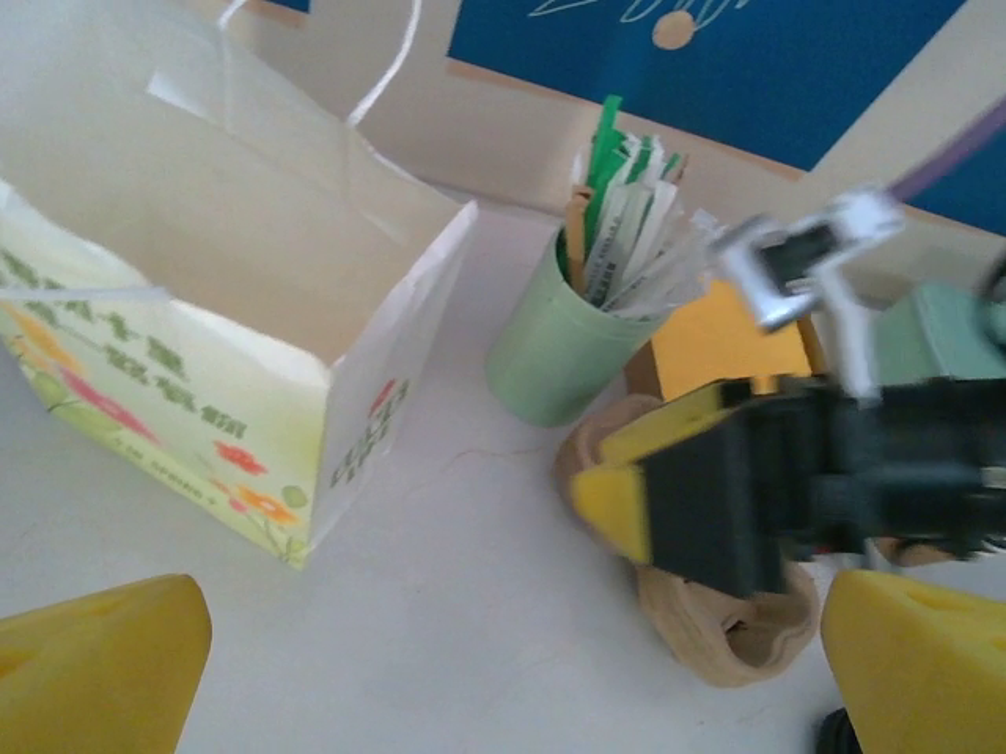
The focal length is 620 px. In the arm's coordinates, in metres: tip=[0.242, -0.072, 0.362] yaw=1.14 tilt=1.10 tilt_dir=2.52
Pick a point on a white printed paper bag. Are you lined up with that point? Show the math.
White printed paper bag: pixel (175, 395)
Spot straight below the gripper: below the picture
Error right in the picture ≈ -0.098 m
Error up in the picture ≈ 0.129 m
Picture right, in the arm's axes = (cos(yaw), sin(yaw)) = (cos(1.14), sin(1.14)) = (0.418, 0.909)
Picture up, in the arm's axes = (-sin(yaw), cos(yaw)) = (-0.909, 0.418)
Move = error right × picture right + error up × picture up = -0.098 × (0.418, 0.909) + 0.129 × (-0.909, 0.418) = (-0.158, -0.035) m
Goal = tip + move = (0.242, -0.072) + (-0.158, -0.035) = (0.084, -0.107) m
Distance to move = √((-0.158)² + (-0.035)²) = 0.162 m
Lined up (within 0.02 m)? 0.162 ≥ 0.02, so no
